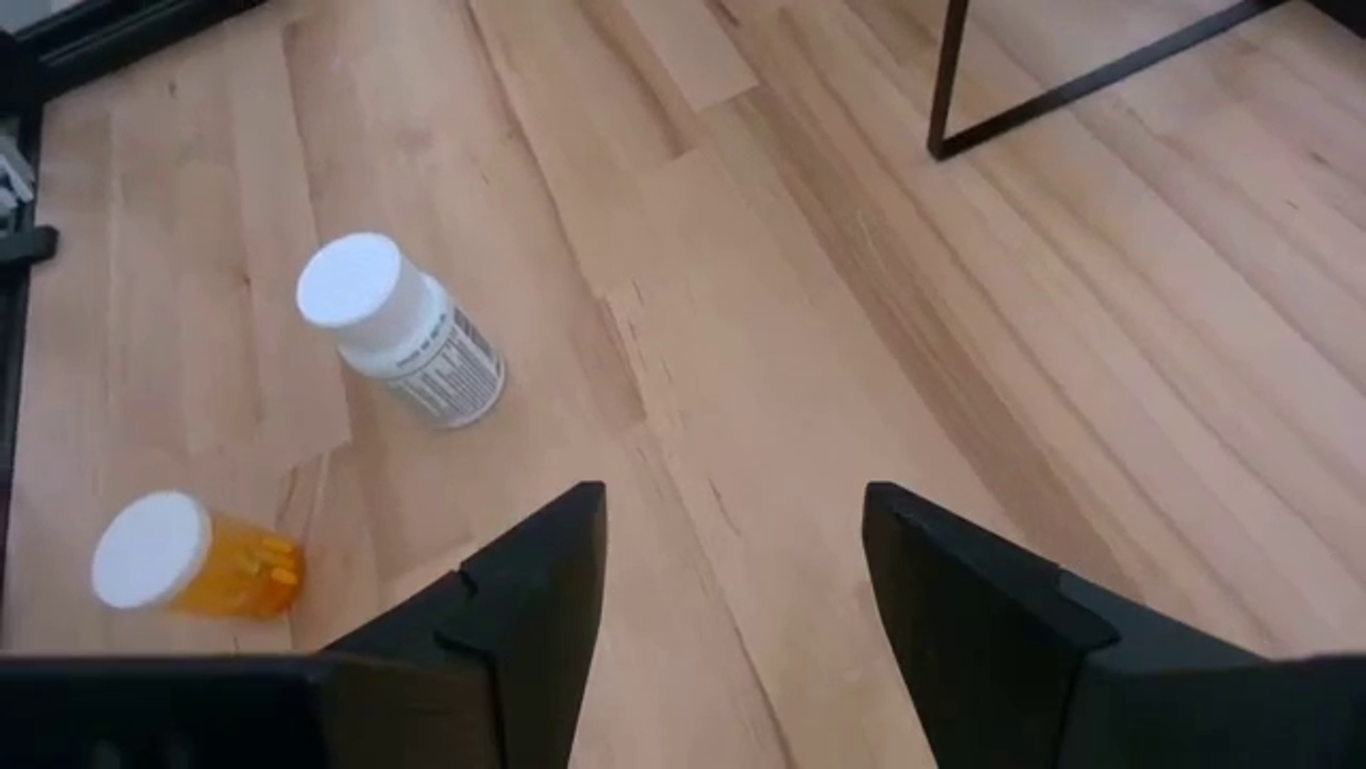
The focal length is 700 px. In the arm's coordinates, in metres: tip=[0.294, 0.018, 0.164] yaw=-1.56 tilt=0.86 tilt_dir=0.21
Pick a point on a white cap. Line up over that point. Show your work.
White cap: at (159, 535)
Going straight down, the gripper lands at: (807, 650)
Error right in the image ≈ -0.238 m
Error up in the image ≈ 0.037 m
Image right, in the arm's axes = (cos(yaw), sin(yaw)) = (cos(-1.56), sin(-1.56)) = (0.011, -1.000)
Image up, in the arm's axes = (-sin(yaw), cos(yaw)) = (1.000, 0.011)
Move = error right × image right + error up × image up = -0.238 × (0.011, -1.000) + 0.037 × (1.000, 0.011) = (0.034, 0.238) m
New position = tip + move = (0.294, 0.018) + (0.034, 0.238) = (0.328, 0.256) m
Length of the move = √(0.034² + 0.238²) = 0.240 m
Already lined up (within 0.02 m)? 0.240 ≥ 0.02, so no
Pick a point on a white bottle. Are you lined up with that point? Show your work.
White bottle: at (406, 334)
Going straight down, the gripper lands at: (807, 650)
Error right in the image ≈ -0.143 m
Error up in the image ≈ 0.111 m
Image right, in the arm's axes = (cos(yaw), sin(yaw)) = (cos(-1.56), sin(-1.56)) = (0.011, -1.000)
Image up, in the arm's axes = (-sin(yaw), cos(yaw)) = (1.000, 0.011)
Move = error right × image right + error up × image up = -0.143 × (0.011, -1.000) + 0.111 × (1.000, 0.011) = (0.109, 0.144) m
New position = tip + move = (0.294, 0.018) + (0.109, 0.144) = (0.403, 0.162) m
Length of the move = √(0.109² + 0.144²) = 0.181 m
Lined up (within 0.02 m)? 0.181 ≥ 0.02, so no
